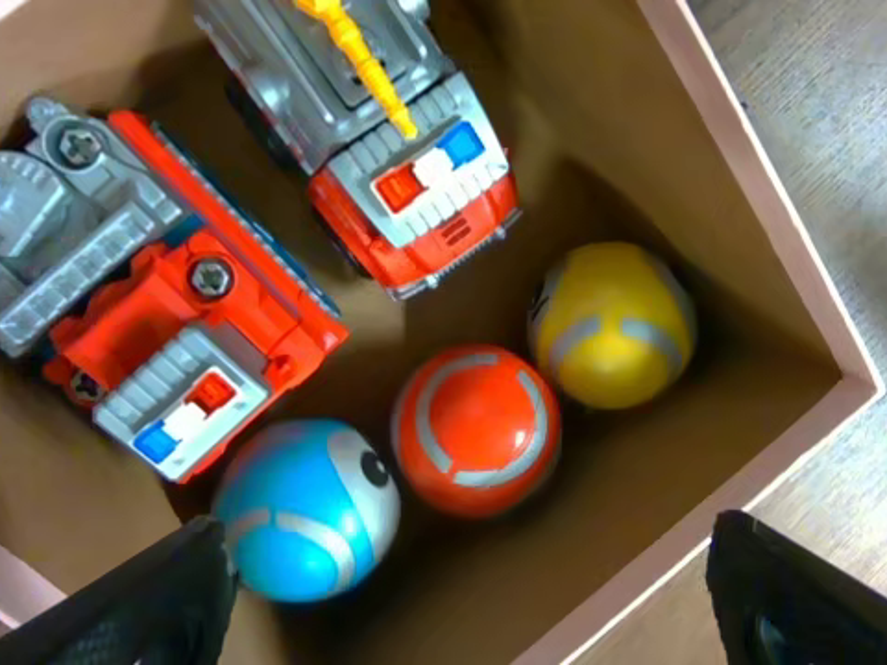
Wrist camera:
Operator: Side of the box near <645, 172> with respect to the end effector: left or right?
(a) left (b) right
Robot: (b) right
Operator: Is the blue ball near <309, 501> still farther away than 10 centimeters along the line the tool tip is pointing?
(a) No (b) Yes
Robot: (a) No
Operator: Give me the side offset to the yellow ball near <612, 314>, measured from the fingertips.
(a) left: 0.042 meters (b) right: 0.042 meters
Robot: (b) right: 0.042 meters
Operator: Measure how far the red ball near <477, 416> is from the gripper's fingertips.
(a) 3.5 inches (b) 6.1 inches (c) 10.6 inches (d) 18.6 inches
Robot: (a) 3.5 inches
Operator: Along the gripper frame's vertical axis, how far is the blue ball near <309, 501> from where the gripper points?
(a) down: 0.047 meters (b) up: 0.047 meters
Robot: (a) down: 0.047 meters
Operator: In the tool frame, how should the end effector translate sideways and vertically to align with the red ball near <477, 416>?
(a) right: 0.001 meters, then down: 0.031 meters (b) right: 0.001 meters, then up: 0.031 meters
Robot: (a) right: 0.001 meters, then down: 0.031 meters
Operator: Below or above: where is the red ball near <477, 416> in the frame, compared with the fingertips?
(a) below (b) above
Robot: (b) above
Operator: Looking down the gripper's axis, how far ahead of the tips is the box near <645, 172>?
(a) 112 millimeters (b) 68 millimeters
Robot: (a) 112 millimeters
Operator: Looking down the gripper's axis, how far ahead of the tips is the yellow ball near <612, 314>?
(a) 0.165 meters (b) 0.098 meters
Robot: (b) 0.098 meters
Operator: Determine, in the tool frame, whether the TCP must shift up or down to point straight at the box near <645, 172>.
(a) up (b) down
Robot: (a) up
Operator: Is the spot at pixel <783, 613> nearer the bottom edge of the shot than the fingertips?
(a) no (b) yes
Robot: (b) yes
